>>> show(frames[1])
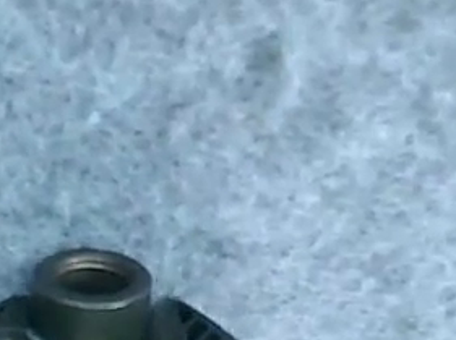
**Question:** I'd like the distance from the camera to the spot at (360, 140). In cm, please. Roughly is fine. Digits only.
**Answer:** 13

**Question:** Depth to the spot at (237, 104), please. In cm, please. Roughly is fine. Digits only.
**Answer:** 13

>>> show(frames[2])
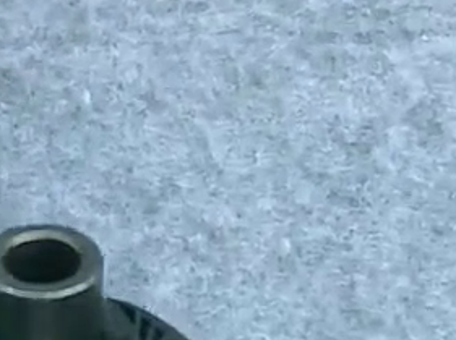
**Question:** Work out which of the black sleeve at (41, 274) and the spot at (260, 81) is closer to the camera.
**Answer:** black sleeve at (41, 274)

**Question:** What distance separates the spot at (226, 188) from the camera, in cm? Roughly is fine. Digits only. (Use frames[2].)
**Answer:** 19

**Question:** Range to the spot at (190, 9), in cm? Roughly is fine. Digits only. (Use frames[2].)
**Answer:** 19

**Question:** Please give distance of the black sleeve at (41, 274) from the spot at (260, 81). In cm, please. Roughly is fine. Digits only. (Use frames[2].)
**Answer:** 10

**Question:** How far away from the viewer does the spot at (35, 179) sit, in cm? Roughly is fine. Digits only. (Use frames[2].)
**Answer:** 18

